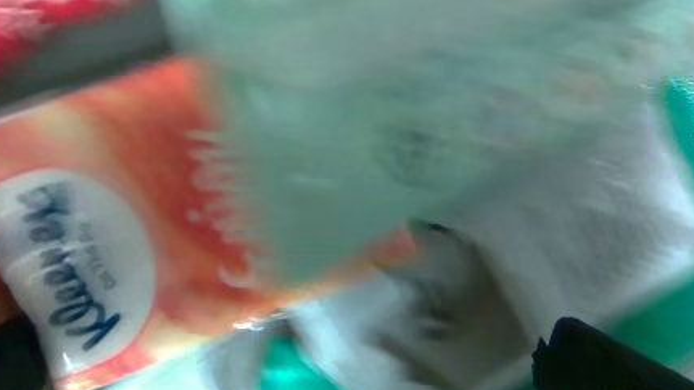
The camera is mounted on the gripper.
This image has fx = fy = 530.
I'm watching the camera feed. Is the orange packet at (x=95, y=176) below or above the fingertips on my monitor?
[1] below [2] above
2
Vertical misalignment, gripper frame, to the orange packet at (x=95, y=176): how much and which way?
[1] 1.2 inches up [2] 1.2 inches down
1
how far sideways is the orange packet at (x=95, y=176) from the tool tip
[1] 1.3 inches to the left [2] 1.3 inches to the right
1
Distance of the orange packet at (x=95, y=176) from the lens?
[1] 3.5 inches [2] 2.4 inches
1
